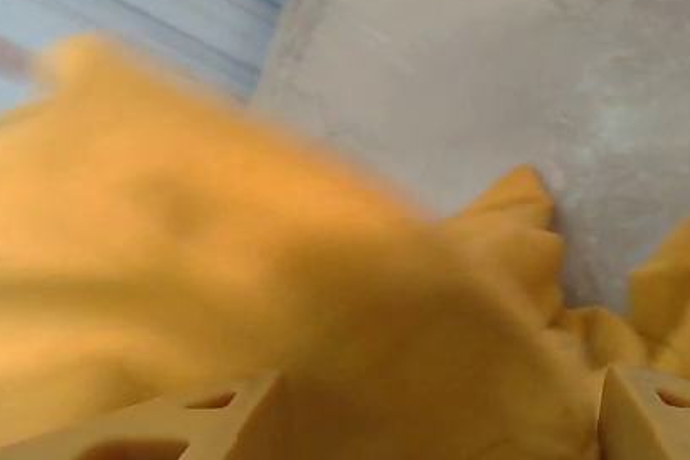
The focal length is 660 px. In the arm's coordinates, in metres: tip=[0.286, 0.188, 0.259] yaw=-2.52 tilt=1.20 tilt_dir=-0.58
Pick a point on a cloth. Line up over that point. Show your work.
Cloth: at (137, 240)
Spot straight below the gripper: (446, 398)
Gap right in the image: about -0.022 m
Gap up in the image: about 0.019 m
Image right, in the arm's axes = (cos(yaw), sin(yaw)) = (cos(-2.52), sin(-2.52)) = (-0.813, -0.582)
Image up, in the arm's axes = (-sin(yaw), cos(yaw)) = (0.582, -0.813)
Move = gap right * image right + gap up * image up = -0.022 * (-0.813, -0.582) + 0.019 * (0.582, -0.813) = (0.029, -0.003) m
Goal = tip + move = (0.286, 0.188) + (0.029, -0.003) = (0.315, 0.185) m
Distance to move = sqrt(0.029^2 + (-0.003)^2) = 0.029 m
Lined up already (within 0.02 m)? 0.029 >= 0.02, so no
